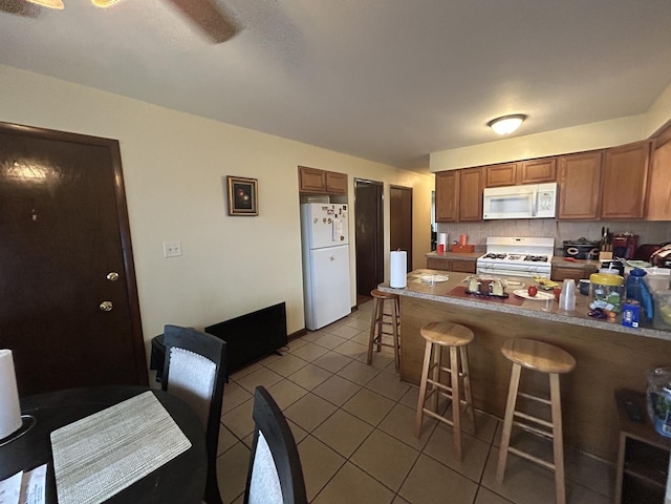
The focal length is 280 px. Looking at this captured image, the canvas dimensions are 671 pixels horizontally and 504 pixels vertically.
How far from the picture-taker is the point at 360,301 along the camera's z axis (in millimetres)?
4703

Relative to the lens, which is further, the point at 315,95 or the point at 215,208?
the point at 215,208

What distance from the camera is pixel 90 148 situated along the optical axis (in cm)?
187

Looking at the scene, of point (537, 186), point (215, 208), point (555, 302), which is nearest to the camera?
point (555, 302)

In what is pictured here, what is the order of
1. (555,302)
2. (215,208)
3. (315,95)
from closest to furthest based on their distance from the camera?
(555,302) < (315,95) < (215,208)

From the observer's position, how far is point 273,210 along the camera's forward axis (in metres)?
3.03

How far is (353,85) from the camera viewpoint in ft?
6.28

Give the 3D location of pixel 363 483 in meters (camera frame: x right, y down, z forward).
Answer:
(0.15, 1.26, 1.52)

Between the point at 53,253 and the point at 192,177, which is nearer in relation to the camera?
the point at 53,253

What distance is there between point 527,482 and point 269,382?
6.23 ft

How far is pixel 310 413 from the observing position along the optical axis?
2.08 m

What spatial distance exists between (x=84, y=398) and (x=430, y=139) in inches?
142

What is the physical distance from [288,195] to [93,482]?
271 centimetres

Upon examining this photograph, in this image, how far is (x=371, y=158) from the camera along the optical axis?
415 cm

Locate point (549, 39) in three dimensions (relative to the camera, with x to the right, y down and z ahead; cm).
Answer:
(114, -113, 148)

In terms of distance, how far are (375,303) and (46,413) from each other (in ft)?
7.21

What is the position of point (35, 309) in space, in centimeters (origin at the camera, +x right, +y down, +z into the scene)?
(-185, 35, 172)

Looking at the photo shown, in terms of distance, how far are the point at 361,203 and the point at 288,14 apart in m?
3.47

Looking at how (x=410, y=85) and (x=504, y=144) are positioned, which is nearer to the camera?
(x=410, y=85)

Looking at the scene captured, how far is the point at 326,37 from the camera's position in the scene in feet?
4.62

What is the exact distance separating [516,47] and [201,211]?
2.49 meters

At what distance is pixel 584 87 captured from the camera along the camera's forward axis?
2092 mm

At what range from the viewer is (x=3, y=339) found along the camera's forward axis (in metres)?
1.63
